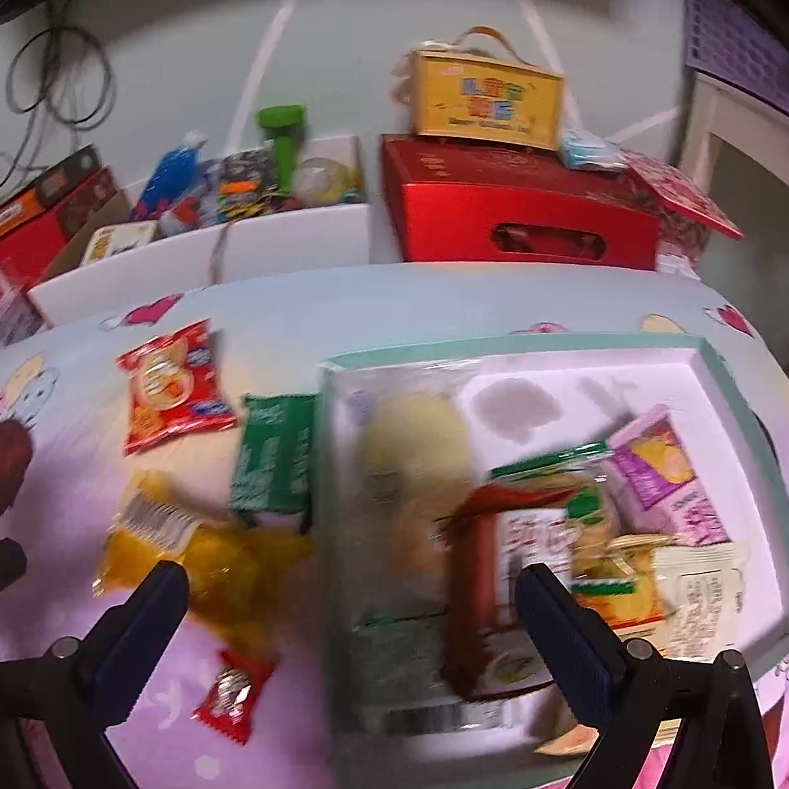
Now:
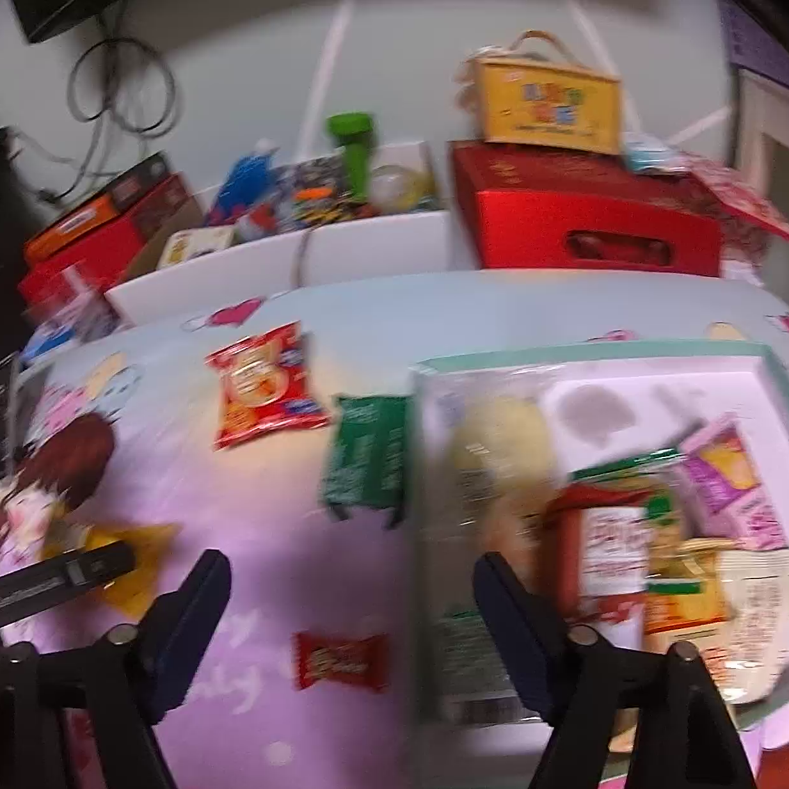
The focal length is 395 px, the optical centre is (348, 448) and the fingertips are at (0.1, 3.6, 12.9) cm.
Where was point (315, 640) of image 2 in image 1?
[227, 651]
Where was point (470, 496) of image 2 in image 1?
[379, 499]
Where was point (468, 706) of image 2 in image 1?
[388, 716]
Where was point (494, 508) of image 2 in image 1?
[403, 511]
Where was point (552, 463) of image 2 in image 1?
[468, 461]
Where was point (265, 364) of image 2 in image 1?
[171, 365]
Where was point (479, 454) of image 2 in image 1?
[389, 453]
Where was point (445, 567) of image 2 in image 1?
[356, 574]
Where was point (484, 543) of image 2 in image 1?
[395, 548]
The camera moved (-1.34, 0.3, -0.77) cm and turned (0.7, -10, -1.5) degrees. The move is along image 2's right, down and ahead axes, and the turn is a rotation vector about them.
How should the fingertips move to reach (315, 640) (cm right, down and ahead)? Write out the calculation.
Match in image 1: (227, 651)
Lens distortion: too large to triangulate
Estimated depth ≈ 18.3 cm
Right of the camera ≈ -1.7 cm
Down from the camera ≈ 9.7 cm
From the fingertips = (right, down, depth) - fingertips = (-1.7, 9.7, 18.3) - (0.1, 3.6, 12.9) = (-1.8, 6.1, 5.4) cm
If I closed now, would that point be between the fingertips? no
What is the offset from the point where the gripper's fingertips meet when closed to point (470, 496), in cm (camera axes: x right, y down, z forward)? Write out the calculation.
Match in image 1: (379, 499)
Lens distortion: too large to triangulate
Estimated depth ≈ 17.4 cm
Right of the camera ≈ 5.6 cm
Down from the camera ≈ 2.2 cm
From the fingertips = (right, down, depth) - fingertips = (5.6, 2.2, 17.4) - (0.1, 3.6, 12.9) = (5.5, -1.4, 4.5) cm
If I closed now, would that point be between the fingertips? no
